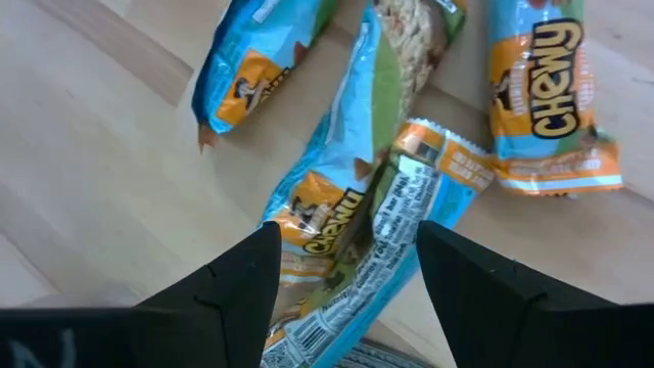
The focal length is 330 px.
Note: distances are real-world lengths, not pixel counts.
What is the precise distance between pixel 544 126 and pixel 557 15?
32mm

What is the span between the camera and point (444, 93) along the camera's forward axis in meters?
0.128

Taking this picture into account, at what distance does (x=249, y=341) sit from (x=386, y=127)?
0.075m

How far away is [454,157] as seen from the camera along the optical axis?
118 millimetres

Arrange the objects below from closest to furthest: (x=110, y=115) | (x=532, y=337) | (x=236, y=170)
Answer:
1. (x=532, y=337)
2. (x=236, y=170)
3. (x=110, y=115)

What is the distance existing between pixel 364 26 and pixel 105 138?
0.517 ft

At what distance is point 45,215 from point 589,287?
0.283 metres

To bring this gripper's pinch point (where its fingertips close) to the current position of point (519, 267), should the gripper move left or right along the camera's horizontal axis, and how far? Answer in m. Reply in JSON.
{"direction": "right", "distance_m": 0.033}

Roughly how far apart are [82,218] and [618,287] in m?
0.260

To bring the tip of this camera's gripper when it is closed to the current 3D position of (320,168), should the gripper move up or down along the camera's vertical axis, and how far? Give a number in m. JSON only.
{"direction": "up", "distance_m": 0.023}

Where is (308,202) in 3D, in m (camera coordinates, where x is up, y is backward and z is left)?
(-0.008, -0.122, 0.006)

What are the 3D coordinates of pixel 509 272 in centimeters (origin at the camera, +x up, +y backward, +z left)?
(-2.0, -7.2, -4.0)

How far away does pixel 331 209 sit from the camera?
0.120 meters

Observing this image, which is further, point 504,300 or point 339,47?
point 339,47

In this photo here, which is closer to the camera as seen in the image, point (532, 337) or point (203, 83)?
point (532, 337)

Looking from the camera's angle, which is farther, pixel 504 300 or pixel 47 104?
pixel 47 104

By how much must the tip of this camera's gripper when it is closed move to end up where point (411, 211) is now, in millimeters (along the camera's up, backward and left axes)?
(8, -6, -19)

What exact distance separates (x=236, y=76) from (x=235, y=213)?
0.067m

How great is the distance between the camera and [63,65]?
0.623 ft

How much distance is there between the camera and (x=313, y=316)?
125 mm

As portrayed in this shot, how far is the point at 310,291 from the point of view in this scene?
145 mm

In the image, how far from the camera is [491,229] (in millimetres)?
127

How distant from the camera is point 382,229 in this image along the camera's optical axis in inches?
4.56

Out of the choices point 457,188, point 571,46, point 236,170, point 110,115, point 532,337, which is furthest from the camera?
point 110,115

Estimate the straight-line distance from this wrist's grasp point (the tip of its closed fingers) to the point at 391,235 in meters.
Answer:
0.014

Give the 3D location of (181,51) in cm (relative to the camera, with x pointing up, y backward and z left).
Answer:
(6.4, -16.4, 7.1)

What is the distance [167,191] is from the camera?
17.4 cm
